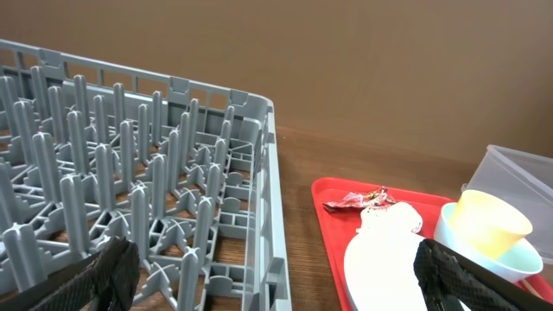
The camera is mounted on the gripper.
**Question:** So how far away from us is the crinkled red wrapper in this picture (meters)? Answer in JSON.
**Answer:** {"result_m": 0.435}

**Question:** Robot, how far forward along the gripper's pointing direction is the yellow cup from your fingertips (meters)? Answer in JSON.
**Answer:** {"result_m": 0.179}

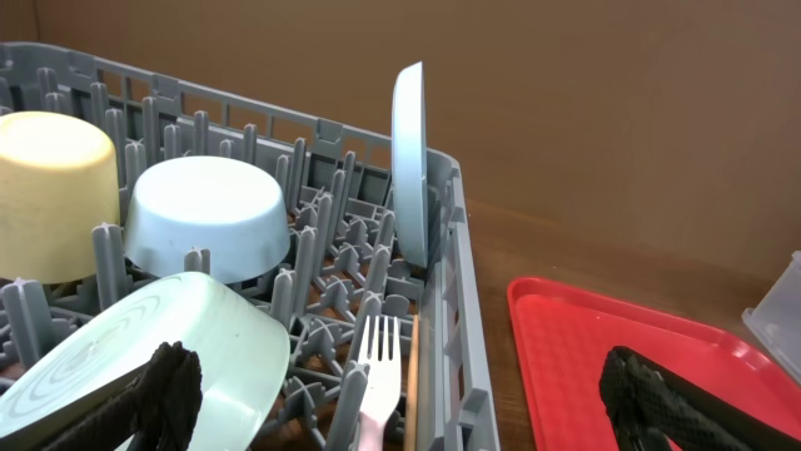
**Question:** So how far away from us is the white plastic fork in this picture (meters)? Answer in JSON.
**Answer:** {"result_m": 0.215}

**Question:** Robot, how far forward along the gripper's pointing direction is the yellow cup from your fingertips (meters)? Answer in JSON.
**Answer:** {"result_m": 0.135}

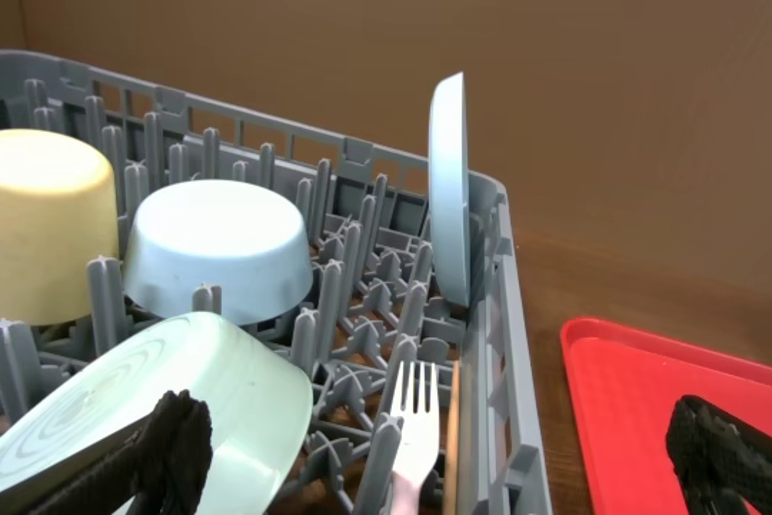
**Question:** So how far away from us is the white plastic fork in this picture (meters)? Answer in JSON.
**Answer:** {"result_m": 0.215}

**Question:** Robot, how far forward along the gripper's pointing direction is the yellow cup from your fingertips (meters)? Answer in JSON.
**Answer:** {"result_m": 0.135}

